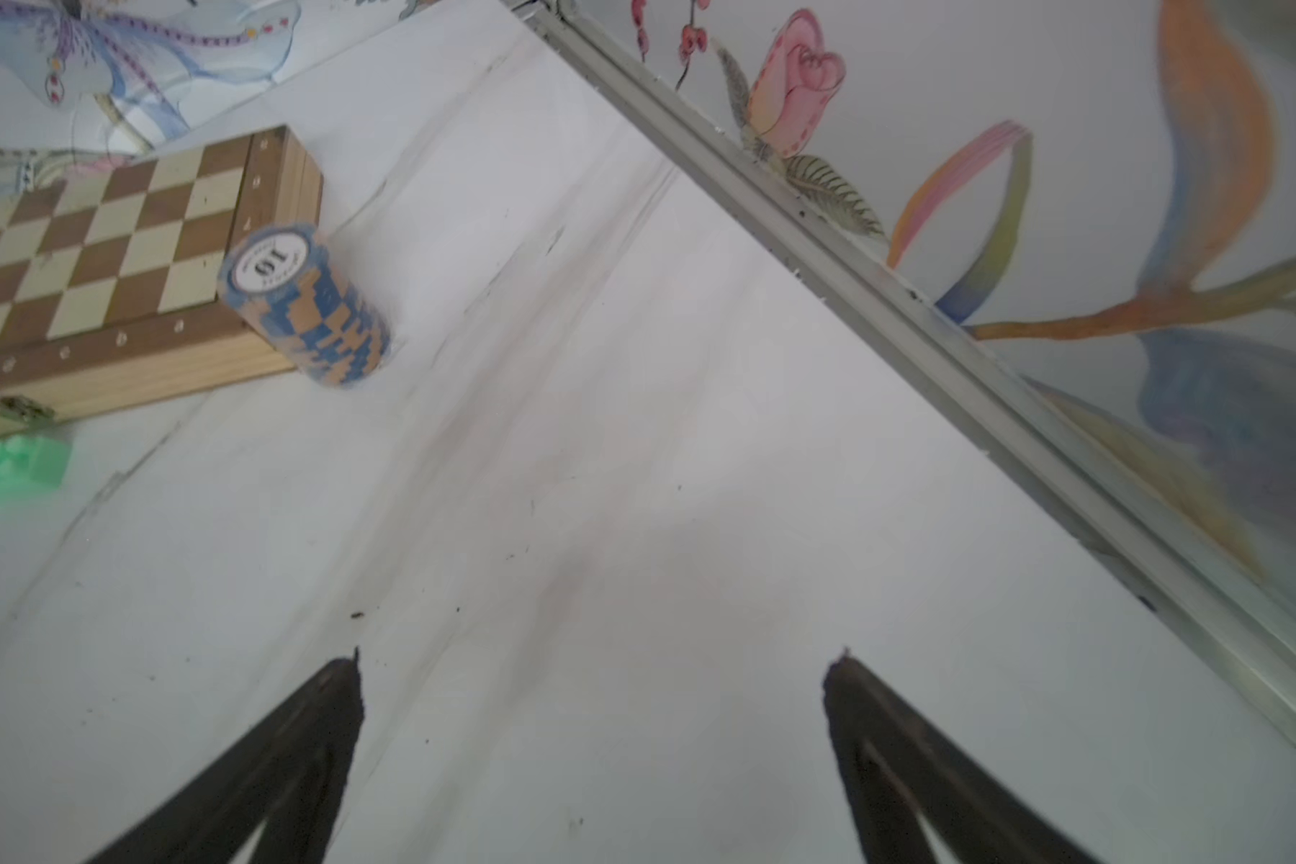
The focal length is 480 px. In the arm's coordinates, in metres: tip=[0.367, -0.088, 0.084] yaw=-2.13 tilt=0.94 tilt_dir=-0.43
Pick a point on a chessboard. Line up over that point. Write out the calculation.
Chessboard: at (65, 280)
Going straight down, the gripper lands at: (624, 684)
Gap right in the picture ≈ -0.245 m
Gap up in the picture ≈ 0.147 m
Picture right, in the arm's axes = (cos(yaw), sin(yaw)) = (cos(-2.13), sin(-2.13)) = (-0.531, -0.848)
Picture up, in the arm's axes = (-sin(yaw), cos(yaw)) = (0.848, -0.531)
Move = gap right * picture right + gap up * picture up = -0.245 * (-0.531, -0.848) + 0.147 * (0.848, -0.531) = (0.255, 0.130) m
New position = tip + move = (0.367, -0.088) + (0.255, 0.130) = (0.622, 0.042) m
Length of the move = sqrt(0.255^2 + 0.130^2) = 0.286 m
Lined up before the move (within 0.02 m)? 0.286 >= 0.02, so no
